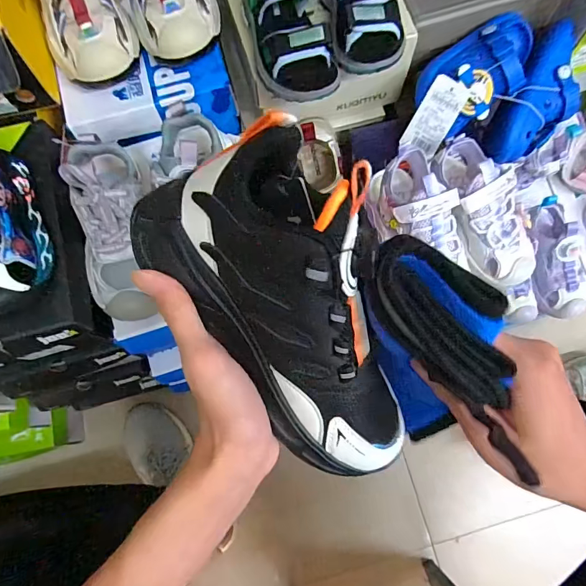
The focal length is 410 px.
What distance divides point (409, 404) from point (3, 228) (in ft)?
1.304

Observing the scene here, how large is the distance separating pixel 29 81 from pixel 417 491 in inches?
32.79

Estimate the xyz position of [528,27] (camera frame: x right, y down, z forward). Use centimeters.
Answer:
(29.5, -32.6, 54.7)

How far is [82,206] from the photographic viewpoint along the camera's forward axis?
0.420 metres

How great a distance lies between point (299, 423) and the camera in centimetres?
24.3

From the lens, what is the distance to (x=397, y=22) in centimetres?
48.8

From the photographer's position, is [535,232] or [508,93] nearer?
[508,93]

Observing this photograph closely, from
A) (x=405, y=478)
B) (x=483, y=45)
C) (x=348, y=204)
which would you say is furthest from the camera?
(x=405, y=478)

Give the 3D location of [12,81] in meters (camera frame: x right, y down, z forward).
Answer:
(-0.276, -0.202, 0.426)

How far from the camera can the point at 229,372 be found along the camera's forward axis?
0.731 feet

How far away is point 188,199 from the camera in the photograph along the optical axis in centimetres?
22.4

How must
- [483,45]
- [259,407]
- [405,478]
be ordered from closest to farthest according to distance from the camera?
[259,407]
[483,45]
[405,478]

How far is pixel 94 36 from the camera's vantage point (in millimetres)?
481

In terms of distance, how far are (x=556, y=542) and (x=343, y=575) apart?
413 millimetres

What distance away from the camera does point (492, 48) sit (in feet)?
1.658

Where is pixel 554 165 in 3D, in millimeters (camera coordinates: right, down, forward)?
(402, -189, 649)

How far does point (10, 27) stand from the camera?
439 millimetres

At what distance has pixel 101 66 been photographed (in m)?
0.491

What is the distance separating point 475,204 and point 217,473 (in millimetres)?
401

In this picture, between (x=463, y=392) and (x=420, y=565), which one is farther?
(x=420, y=565)

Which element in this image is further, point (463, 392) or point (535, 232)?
point (535, 232)

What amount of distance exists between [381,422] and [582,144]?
2.299 feet

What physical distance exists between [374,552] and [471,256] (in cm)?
56.9
